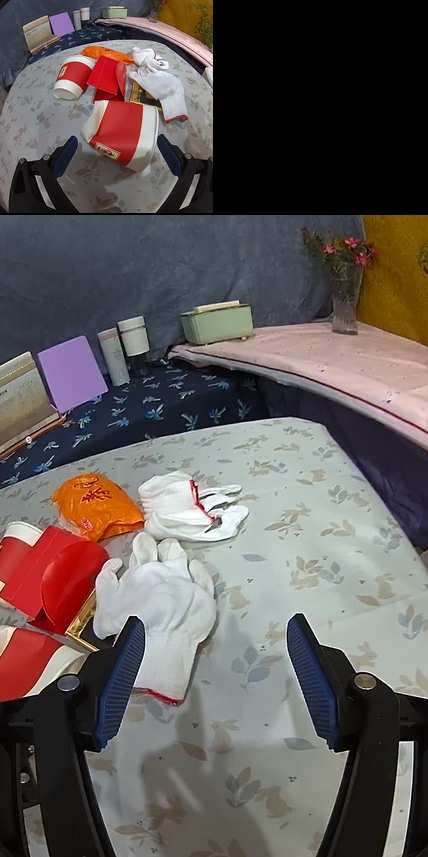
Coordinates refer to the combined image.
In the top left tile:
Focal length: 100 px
Measured from the camera, is the gold-and-black packet at 142,96 farther than the crushed red-and-white paper cup at 121,131? (yes/no)
Answer: yes
How far does the camera sit from the orange bag at 106,53 in cm?
Answer: I'd estimate 21.9 cm.
is the table at 34,122 closer than 12 cm to the camera
(yes/no)
Answer: no
